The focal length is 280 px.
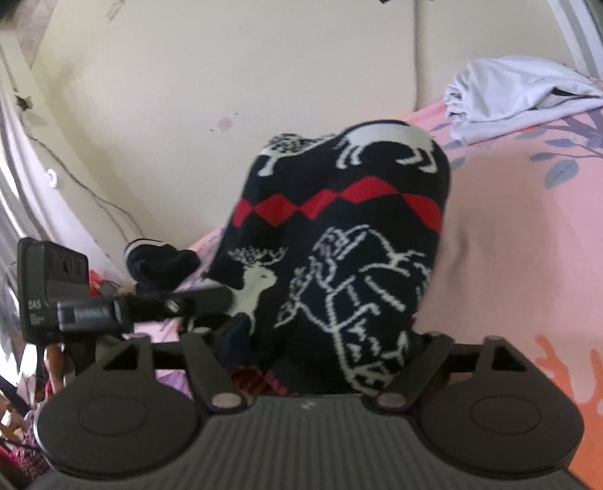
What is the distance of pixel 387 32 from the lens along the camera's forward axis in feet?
1.175

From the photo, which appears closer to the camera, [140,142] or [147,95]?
[147,95]

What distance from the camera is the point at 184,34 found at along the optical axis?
1.417 feet

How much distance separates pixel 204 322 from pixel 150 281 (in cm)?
45.9

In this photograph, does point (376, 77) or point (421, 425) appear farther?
point (376, 77)

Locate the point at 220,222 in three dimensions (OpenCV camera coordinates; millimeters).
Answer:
(-242, -80, 741)

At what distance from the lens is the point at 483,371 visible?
0.062 meters

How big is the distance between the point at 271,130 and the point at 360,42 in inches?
10.20

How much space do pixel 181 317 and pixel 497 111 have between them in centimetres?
37.4

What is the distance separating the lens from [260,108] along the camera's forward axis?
20.34 inches

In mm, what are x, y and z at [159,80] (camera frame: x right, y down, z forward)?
(-365, -421, 514)

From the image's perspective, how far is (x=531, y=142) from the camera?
0.179 m

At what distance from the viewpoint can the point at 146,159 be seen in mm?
670

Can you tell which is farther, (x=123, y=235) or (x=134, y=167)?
(x=123, y=235)

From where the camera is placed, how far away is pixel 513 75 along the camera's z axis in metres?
0.229

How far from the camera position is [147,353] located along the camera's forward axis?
0.240 ft

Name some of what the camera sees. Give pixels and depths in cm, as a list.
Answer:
- dark garment (158, 264): 53.2 cm
- white garment (516, 94): 22.0 cm

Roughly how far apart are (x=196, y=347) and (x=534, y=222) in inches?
7.38
